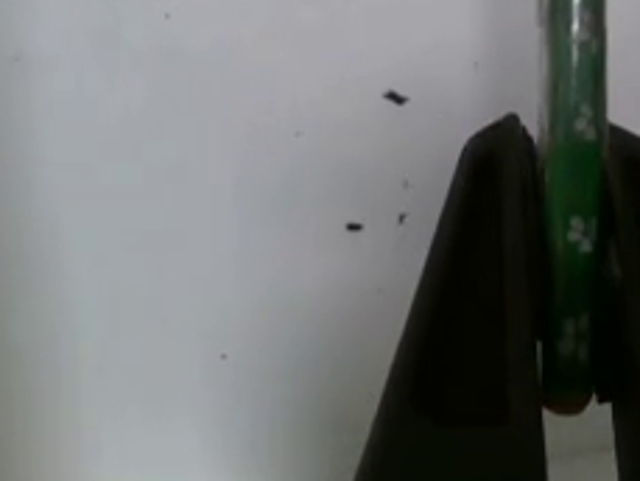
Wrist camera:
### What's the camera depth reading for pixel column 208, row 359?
19.7 cm.

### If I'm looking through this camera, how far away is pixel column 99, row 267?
19.8 cm.

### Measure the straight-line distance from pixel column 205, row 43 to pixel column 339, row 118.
3.1 cm.

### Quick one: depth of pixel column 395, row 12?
18.5 cm.

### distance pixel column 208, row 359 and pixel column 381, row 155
5.5 cm.

